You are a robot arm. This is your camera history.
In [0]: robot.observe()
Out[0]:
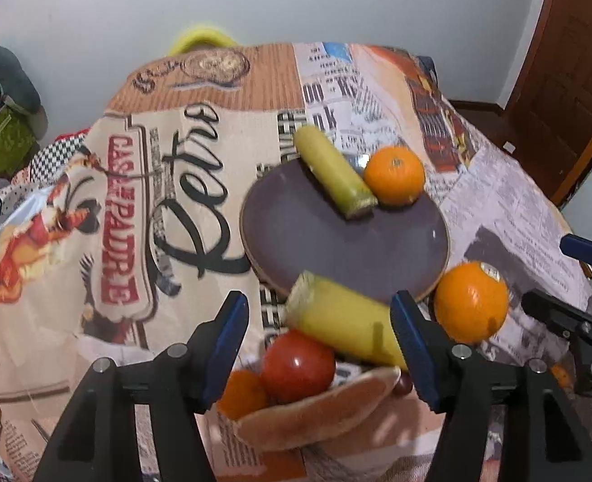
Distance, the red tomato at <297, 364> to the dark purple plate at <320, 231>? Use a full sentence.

The red tomato at <297, 364> and the dark purple plate at <320, 231> sit about 13.3 centimetres from each other.

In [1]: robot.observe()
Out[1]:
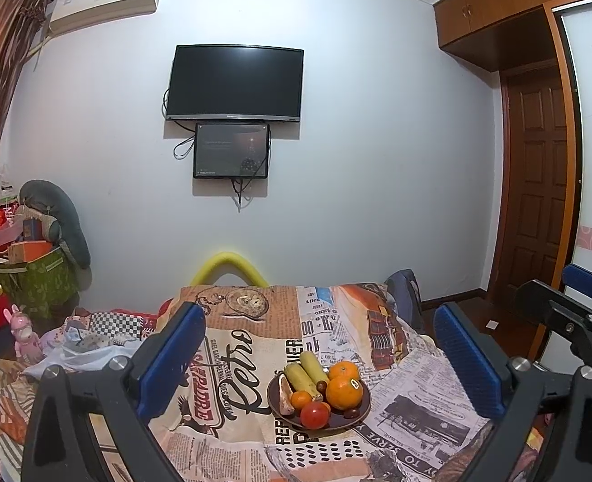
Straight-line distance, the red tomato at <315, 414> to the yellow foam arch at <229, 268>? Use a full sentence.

The segment joining the red tomato at <315, 414> and the yellow foam arch at <229, 268> has a length of 124.2 centimetres.

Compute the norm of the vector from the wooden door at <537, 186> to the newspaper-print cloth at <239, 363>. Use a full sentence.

The wooden door at <537, 186> and the newspaper-print cloth at <239, 363> sit about 221.5 centimetres from each other.

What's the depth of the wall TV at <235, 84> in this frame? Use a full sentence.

The distance between the lens and the wall TV at <235, 84> is 128.5 centimetres.

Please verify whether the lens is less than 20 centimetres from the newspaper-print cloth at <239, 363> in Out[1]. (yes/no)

no

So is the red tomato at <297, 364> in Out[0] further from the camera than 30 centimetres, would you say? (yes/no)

no

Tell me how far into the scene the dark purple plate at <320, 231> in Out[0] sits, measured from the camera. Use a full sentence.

The dark purple plate at <320, 231> in Out[0] has a depth from the camera of 25.5 centimetres.

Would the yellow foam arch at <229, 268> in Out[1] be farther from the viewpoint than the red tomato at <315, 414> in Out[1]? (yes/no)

yes

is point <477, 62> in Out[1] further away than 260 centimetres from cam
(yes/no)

no

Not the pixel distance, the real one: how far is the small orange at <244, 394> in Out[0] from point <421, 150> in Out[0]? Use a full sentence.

Measured point to point, the small orange at <244, 394> in Out[0] and point <421, 150> in Out[0] are 34.9 centimetres apart.

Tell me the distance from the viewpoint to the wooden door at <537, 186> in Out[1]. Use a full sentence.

From the lens, the wooden door at <537, 186> in Out[1] is about 145.7 centimetres away.

